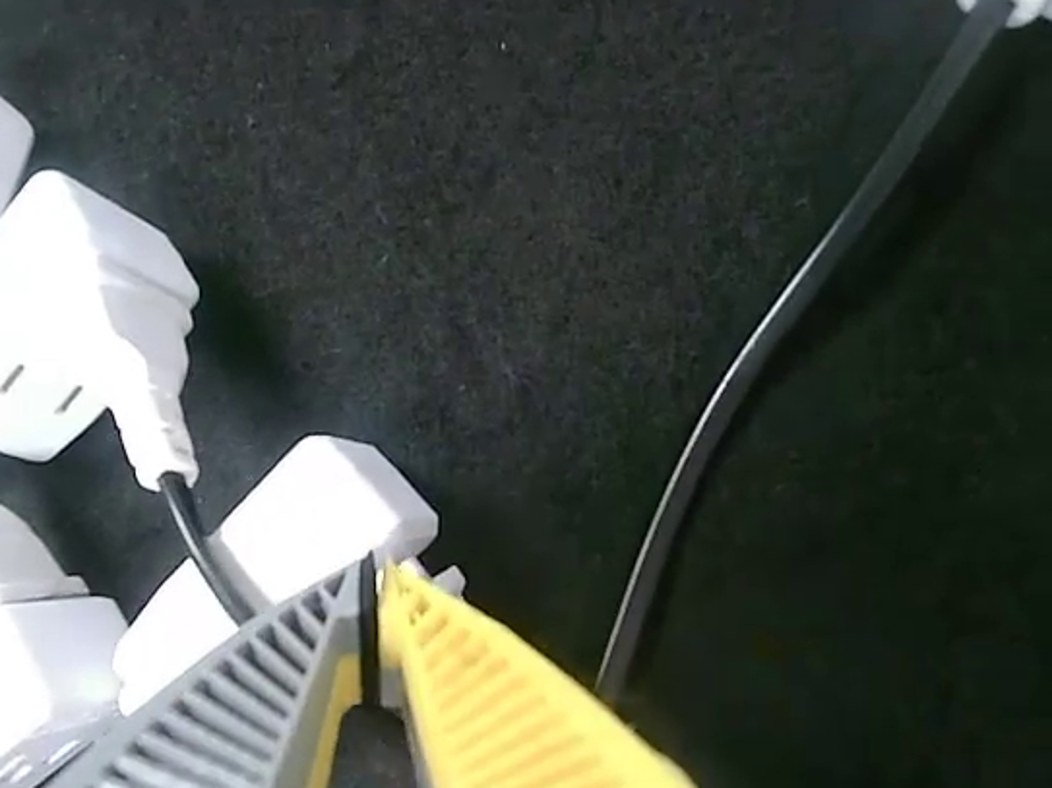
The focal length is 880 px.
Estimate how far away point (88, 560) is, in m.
0.166
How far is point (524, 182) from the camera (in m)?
0.157
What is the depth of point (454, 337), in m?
0.155
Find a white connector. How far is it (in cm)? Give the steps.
Position in the image: (59, 326)
Endpoints: (39, 460), (102, 198)
Size in pixels = sqrt((102 - 39)^2 + (460 - 198)^2) = 269 px
Actual size: about 4.9 cm
Distance from the camera = focal length * actual size / size in pixels = 880 * 4.9 / 269 = 16.0 cm
